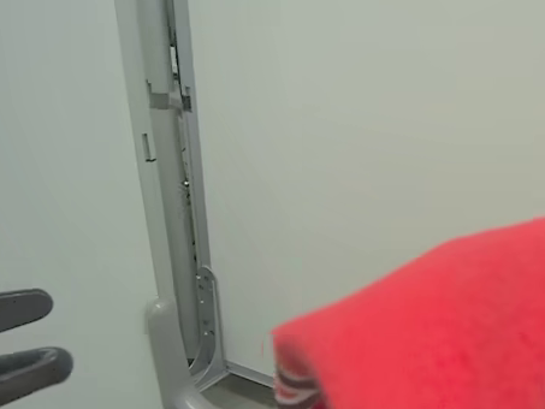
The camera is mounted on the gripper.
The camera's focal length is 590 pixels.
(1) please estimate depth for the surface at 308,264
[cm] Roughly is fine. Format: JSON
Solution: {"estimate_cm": 86}
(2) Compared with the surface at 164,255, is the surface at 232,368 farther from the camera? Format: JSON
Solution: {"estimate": true}
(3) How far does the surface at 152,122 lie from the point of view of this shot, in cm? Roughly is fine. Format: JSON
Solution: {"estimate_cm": 87}
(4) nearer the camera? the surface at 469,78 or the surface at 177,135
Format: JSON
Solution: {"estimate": "surface at 469,78"}
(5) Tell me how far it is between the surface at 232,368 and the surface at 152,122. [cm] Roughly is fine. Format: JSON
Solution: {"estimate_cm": 43}
